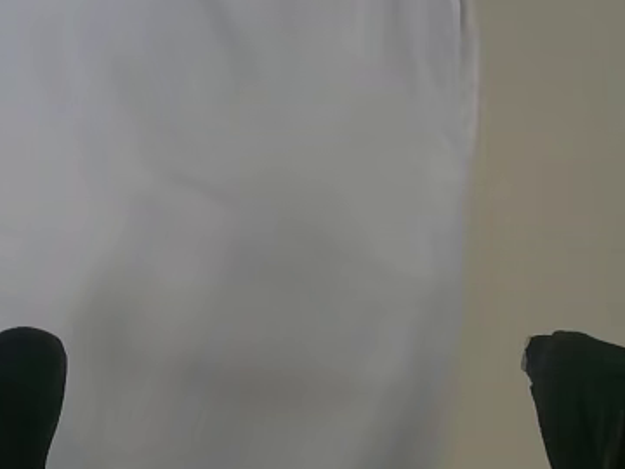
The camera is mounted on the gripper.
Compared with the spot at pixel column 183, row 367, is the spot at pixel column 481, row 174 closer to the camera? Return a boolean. False
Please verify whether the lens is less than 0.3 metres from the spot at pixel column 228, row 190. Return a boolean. True
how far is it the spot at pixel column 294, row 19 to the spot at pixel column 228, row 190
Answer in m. 0.069 metres
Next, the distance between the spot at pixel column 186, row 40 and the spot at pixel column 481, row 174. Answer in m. 0.105 metres
